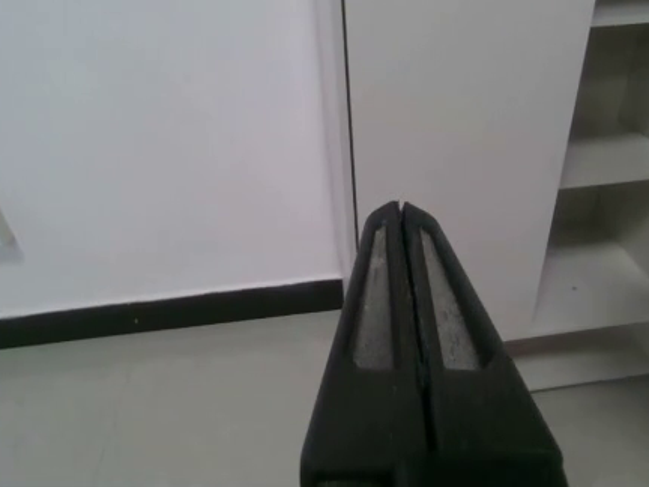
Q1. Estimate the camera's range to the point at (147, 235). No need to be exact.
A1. roughly 756 mm

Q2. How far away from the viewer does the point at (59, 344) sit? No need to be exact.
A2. roughly 830 mm

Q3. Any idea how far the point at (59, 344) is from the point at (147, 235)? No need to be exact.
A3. roughly 255 mm

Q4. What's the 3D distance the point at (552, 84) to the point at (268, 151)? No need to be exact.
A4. roughly 391 mm

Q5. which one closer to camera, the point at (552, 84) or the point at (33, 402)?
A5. the point at (552, 84)

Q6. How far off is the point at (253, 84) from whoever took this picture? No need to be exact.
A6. roughly 652 mm

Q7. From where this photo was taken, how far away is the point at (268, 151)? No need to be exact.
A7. roughly 700 mm

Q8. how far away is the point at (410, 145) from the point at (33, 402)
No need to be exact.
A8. roughly 682 mm

